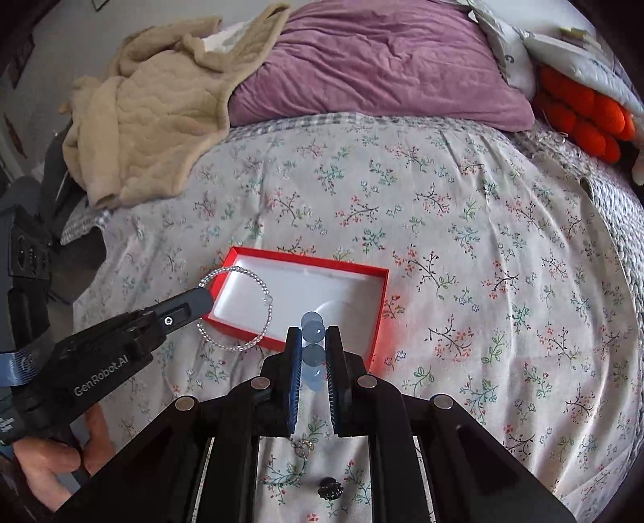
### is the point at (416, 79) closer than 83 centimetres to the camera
Yes.

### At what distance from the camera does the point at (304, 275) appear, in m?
0.263

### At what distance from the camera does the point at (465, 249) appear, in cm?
27.6

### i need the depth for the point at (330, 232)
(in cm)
33.5

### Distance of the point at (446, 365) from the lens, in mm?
214

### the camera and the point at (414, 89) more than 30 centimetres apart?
Yes.

